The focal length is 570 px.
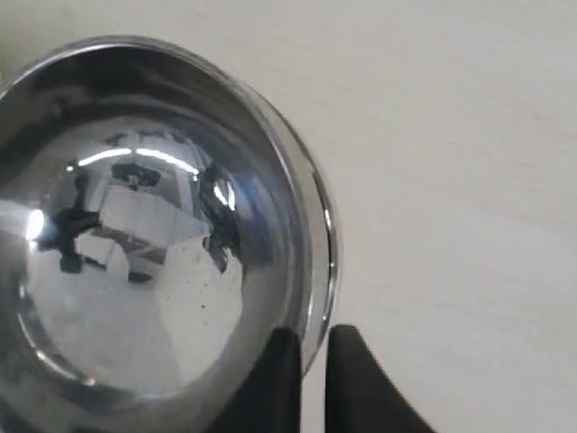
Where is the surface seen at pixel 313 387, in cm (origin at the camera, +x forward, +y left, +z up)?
(24.3, -1.1, -7.3)

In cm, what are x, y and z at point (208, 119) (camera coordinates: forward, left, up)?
(17.8, 2.5, 3.0)

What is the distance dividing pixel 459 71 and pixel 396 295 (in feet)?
0.31

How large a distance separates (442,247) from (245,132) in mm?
102

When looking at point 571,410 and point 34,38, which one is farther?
point 34,38

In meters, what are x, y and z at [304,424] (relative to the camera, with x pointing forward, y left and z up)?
(0.245, -0.007, -0.089)

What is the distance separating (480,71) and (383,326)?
0.11 meters

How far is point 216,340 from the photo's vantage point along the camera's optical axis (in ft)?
0.63

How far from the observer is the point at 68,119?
0.19 meters

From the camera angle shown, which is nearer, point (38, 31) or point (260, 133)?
point (260, 133)

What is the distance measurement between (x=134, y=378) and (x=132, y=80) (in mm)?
99

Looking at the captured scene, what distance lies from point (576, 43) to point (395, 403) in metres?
0.19

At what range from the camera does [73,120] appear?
0.19 metres

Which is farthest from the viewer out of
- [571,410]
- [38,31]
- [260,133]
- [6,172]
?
[38,31]

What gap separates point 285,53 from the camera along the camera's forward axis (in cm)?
24.4

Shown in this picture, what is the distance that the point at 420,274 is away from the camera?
230 mm

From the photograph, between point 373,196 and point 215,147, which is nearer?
point 215,147

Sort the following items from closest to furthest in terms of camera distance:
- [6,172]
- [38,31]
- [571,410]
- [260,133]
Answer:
[260,133] < [6,172] < [571,410] < [38,31]

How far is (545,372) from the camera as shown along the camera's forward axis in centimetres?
21.9

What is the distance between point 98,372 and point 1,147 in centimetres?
8.1

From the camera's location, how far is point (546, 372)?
0.717ft

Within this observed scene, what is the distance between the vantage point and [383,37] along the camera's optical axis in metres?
0.23

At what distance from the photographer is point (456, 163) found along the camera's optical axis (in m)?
0.23
